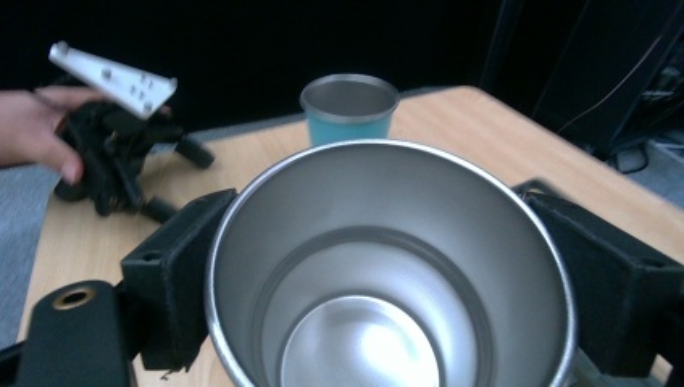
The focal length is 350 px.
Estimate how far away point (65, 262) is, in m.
0.310
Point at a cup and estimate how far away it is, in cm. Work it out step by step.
Location: (350, 100)
Edges: (305, 112), (398, 101)
Apparent size = sqrt((398 - 305)^2 + (112 - 101)^2) = 94 px
Actual size ≈ 8.2 cm
Distance = focal length * actual size / apparent size = 350 * 8.2 / 94 = 30.5 cm
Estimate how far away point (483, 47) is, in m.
1.319
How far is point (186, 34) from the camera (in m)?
0.827
